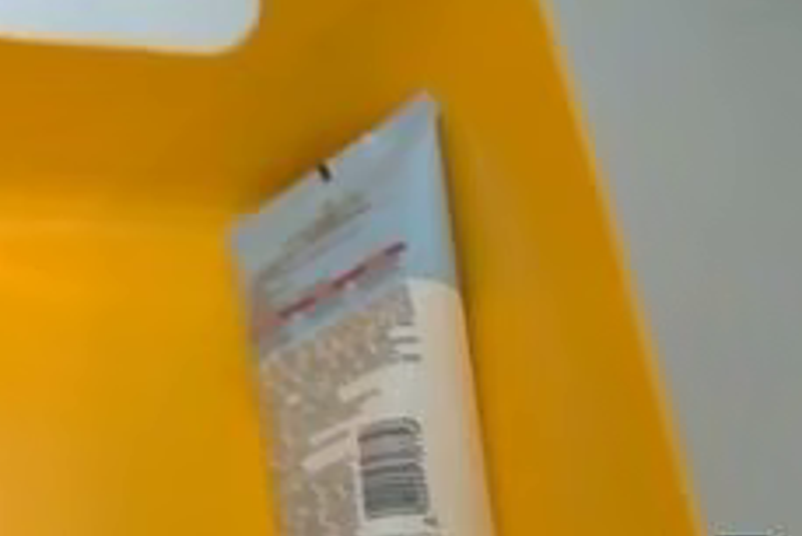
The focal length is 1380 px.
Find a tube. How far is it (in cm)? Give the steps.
Location: (344, 260)
Edges: (268, 460), (476, 430)
Size in the image = √((476 − 268)² + (460 − 430)²) = 210 px
Physical size ≈ 5.4 cm
Depth = focal length × physical size / size in the image = 1380 × 5.4 / 210 = 35.5 cm
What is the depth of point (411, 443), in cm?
32.8
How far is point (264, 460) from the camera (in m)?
0.365
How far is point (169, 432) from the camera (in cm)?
37.2
